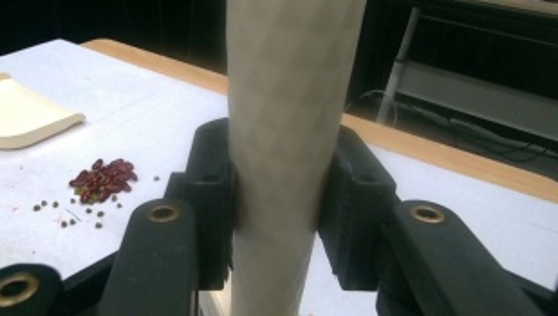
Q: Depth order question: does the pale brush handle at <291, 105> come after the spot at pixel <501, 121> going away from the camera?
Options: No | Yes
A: No
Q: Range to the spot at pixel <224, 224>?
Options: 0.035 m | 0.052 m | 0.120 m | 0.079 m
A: 0.079 m
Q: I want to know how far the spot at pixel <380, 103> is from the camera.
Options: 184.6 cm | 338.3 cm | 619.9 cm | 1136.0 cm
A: 184.6 cm
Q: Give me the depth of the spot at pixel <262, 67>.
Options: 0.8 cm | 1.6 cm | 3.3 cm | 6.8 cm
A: 6.8 cm
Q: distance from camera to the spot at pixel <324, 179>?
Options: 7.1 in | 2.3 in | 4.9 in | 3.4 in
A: 3.4 in
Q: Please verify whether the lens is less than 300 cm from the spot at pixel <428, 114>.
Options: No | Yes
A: Yes
